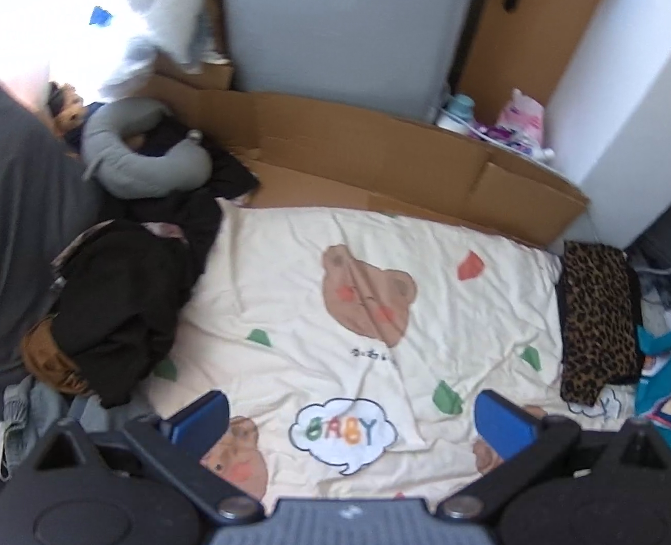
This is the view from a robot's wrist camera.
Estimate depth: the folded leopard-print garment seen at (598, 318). approximately 65.2 cm
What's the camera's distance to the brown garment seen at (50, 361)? approximately 48.9 cm
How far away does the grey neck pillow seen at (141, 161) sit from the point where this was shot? approximately 63.9 cm
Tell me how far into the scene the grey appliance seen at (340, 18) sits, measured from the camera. approximately 58.7 cm
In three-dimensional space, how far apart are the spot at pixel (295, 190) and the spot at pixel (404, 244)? approximately 28.5 cm
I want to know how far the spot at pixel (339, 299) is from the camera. approximately 71.9 cm
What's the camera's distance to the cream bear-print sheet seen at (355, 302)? approximately 71.7 cm
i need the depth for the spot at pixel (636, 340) approximately 65.8 cm
